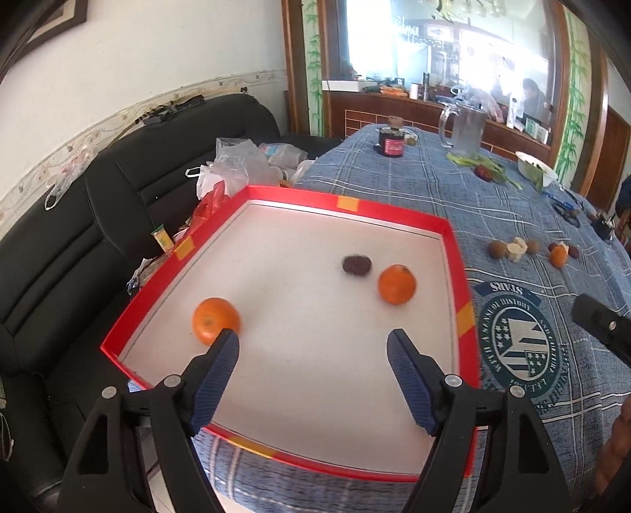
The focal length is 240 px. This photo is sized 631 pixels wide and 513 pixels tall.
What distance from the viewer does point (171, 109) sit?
82.8cm

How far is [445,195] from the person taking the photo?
0.348 m

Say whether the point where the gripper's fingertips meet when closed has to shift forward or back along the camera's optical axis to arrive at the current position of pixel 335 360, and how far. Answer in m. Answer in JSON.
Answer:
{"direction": "forward", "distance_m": 0.032}

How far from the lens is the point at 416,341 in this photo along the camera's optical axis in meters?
0.172

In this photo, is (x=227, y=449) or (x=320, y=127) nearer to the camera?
(x=227, y=449)

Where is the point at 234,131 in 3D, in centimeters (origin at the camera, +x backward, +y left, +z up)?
(-101.1, 38.1, 66.3)

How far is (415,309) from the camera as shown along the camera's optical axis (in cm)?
19.5

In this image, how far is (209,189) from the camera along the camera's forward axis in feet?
2.472

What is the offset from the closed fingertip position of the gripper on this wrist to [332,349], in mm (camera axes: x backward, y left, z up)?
(-38, -14, -24)

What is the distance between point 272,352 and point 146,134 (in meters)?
1.027

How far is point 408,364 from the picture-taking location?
85mm

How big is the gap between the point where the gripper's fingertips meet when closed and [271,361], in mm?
52

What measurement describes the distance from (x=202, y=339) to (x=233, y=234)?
0.146m

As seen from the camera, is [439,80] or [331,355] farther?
[439,80]

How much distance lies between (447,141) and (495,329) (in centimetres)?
49.4

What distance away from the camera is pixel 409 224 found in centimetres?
27.4

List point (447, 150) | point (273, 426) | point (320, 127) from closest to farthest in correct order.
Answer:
1. point (273, 426)
2. point (447, 150)
3. point (320, 127)

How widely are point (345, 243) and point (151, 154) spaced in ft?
3.021

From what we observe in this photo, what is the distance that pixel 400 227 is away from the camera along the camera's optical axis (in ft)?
0.911

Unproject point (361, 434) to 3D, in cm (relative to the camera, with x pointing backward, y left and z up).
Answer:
(-12.4, -3.0, -10.4)

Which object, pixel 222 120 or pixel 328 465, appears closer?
pixel 328 465

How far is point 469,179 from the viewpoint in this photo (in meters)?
0.394

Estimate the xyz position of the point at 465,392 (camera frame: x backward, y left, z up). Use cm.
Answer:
(-6.2, -5.1, -4.2)

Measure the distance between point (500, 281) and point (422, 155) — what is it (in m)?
0.380

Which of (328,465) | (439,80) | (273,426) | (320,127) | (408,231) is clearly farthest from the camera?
(320,127)

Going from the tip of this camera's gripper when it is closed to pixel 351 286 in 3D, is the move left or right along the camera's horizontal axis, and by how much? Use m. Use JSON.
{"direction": "right", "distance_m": 0.034}

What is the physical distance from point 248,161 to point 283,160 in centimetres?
30.3
